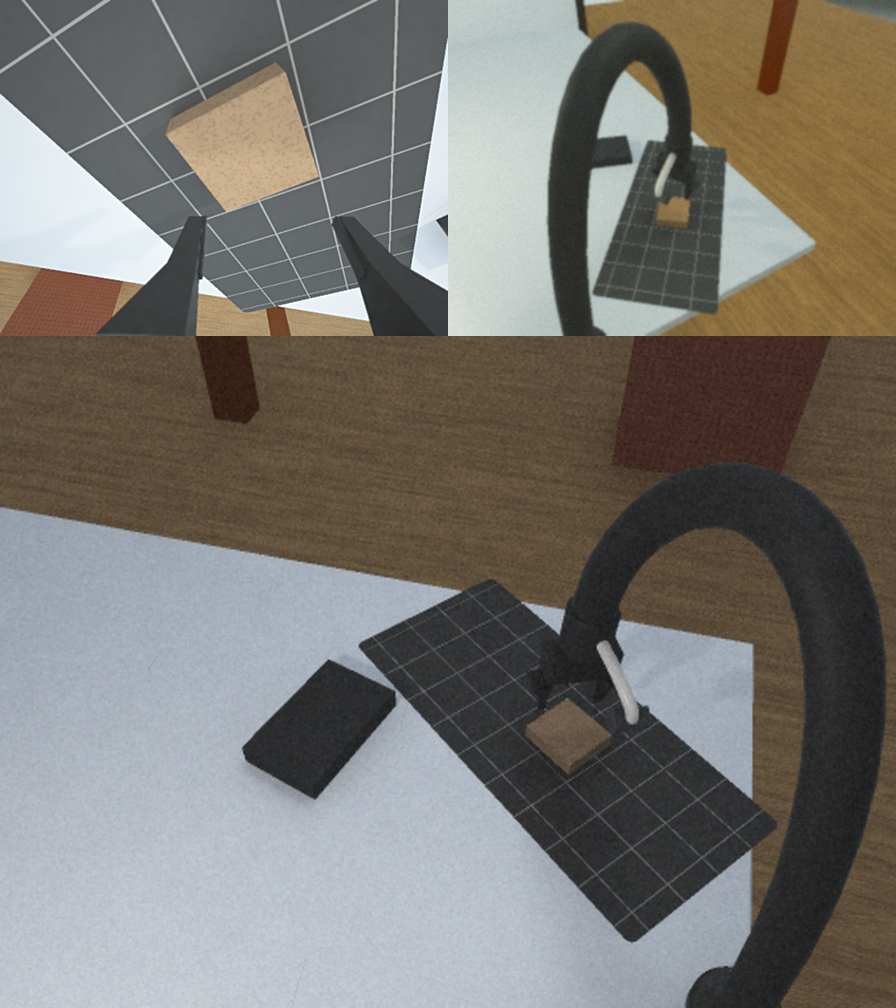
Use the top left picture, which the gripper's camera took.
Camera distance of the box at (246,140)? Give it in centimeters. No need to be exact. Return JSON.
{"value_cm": 13}

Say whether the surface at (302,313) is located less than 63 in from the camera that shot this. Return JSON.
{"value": false}

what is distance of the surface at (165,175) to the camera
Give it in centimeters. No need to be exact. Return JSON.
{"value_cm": 17}

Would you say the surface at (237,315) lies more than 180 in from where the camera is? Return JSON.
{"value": false}

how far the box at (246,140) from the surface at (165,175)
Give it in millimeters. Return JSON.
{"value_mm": 76}

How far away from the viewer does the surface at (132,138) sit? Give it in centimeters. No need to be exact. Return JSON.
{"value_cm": 15}

